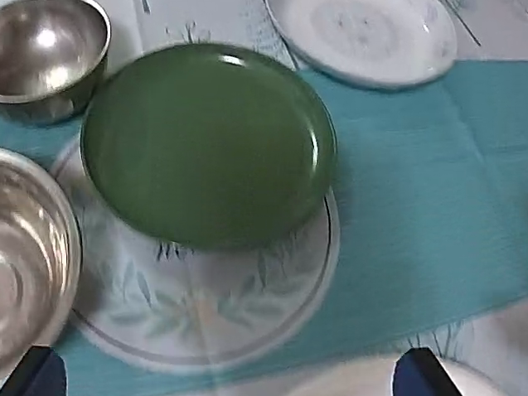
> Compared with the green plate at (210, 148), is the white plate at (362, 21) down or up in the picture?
up
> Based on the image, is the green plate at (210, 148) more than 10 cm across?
yep
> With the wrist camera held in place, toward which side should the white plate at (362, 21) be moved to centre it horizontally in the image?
left
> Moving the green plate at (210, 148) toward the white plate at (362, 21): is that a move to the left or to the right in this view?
right
